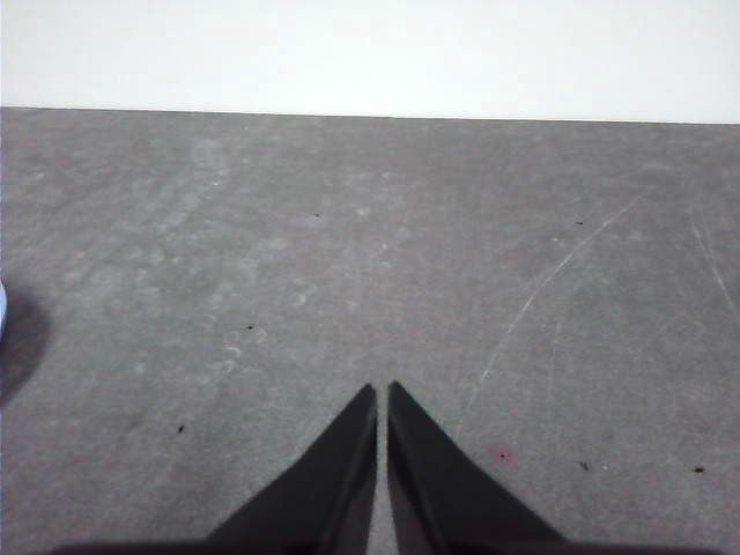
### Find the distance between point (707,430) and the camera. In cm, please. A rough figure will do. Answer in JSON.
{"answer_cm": 27}

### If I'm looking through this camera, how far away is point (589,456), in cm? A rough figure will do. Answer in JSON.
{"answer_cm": 25}

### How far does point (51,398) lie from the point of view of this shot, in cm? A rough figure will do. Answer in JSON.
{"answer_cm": 28}

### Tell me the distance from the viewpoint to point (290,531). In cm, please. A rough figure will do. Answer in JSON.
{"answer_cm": 7}

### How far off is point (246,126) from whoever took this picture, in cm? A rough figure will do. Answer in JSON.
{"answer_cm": 67}

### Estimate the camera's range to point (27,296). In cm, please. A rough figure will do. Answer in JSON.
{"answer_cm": 36}

